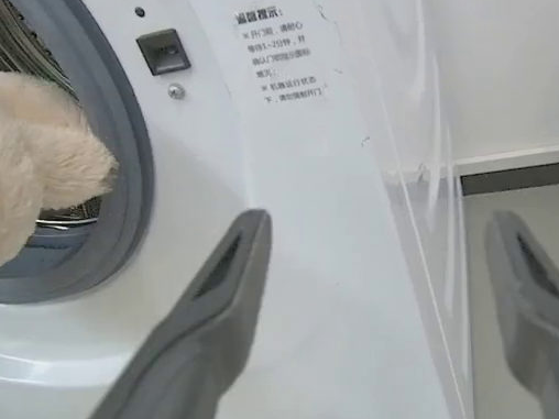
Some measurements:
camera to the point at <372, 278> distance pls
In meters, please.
0.331 m

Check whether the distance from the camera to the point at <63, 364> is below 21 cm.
nope

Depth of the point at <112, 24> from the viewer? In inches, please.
11.7 in

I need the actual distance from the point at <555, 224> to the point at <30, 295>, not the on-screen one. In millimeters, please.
680 mm

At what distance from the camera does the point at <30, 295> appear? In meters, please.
0.464 m

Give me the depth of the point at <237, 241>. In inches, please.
4.1 in

